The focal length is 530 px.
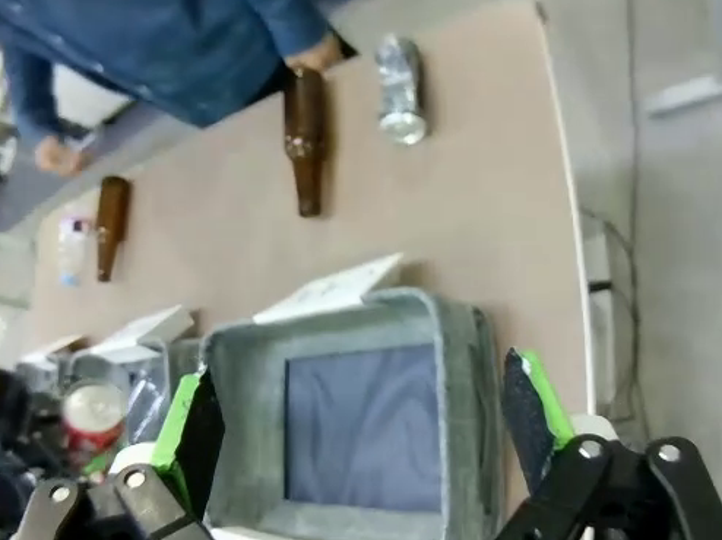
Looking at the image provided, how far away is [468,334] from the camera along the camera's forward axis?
0.425 meters

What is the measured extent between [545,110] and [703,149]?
0.910 meters

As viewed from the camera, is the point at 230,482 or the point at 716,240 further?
the point at 716,240

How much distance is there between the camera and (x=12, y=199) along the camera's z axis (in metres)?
3.893

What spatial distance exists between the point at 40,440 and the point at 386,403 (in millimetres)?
325

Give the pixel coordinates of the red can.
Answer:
(95, 410)

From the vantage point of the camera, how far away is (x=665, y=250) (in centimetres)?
111.6

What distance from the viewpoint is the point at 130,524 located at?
0.089 m

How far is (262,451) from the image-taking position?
561 millimetres

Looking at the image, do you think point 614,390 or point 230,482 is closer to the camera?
point 230,482

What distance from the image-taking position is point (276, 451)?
0.563 m

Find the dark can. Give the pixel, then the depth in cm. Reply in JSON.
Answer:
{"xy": [401, 88], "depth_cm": 53.5}

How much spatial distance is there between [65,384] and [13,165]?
4.427 m

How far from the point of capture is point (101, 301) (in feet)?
2.950

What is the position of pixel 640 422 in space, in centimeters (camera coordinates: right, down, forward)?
(64.0, 35.1, 106.9)

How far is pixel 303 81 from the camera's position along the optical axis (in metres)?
0.633

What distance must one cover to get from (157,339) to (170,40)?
1.453ft

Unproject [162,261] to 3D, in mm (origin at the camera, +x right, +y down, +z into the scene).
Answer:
(-311, -11, 798)
